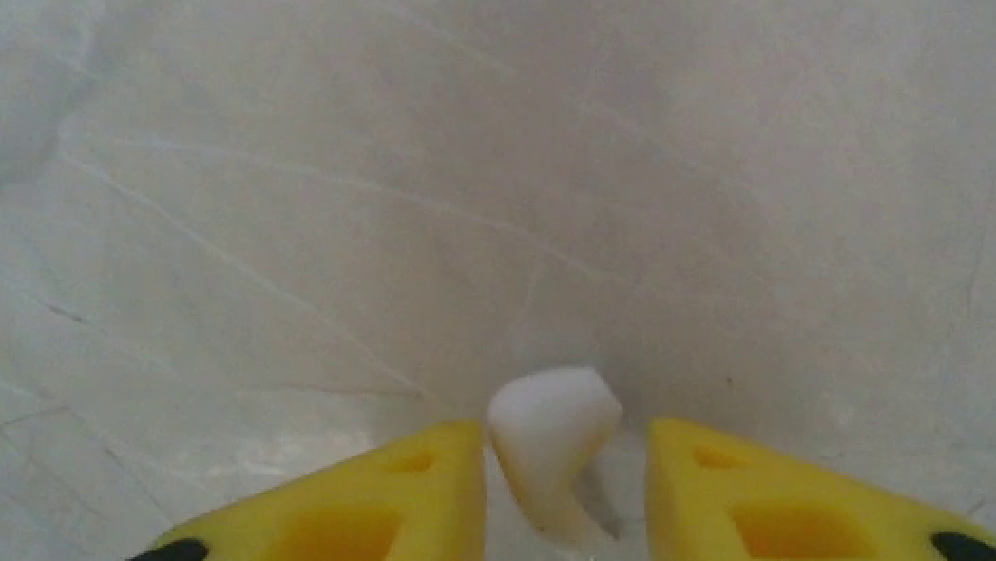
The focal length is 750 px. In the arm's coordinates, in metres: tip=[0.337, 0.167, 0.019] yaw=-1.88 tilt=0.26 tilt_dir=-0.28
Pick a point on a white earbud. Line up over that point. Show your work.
White earbud: at (555, 461)
Going straight down, the gripper lands at: (563, 450)
Error right in the picture ≈ -0.001 m
Error up in the picture ≈ -0.001 m
Picture right, in the arm's axes = (cos(yaw), sin(yaw)) = (cos(-1.88), sin(-1.88)) = (-0.304, -0.953)
Picture up, in the arm's axes = (-sin(yaw), cos(yaw)) = (0.953, -0.304)
Move = error right * picture right + error up * picture up = -0.001 * (-0.304, -0.953) + (-0.001) * (0.953, -0.304) = (-0.001, 0.001) m
Target = tip + move = (0.337, 0.167) + (-0.001, 0.001) = (0.336, 0.168) m
Length of the move = sqrt((-0.001)^2 + 0.001^2) = 0.001 m
Lined up before moving (within 0.02 m)? 0.001 < 0.02, so yes
